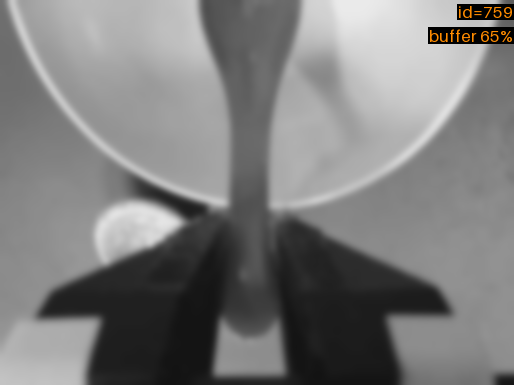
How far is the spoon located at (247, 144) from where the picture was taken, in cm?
16.0 cm
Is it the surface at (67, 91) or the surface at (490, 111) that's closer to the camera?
The surface at (67, 91)
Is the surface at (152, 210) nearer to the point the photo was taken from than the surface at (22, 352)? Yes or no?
No
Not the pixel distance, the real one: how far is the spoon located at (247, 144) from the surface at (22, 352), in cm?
10.0 cm
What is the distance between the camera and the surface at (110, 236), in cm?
27.6 cm
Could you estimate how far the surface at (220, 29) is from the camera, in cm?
16.5 cm
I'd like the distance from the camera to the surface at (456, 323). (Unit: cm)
7.7 cm
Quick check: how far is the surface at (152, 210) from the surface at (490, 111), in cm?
16.4 cm
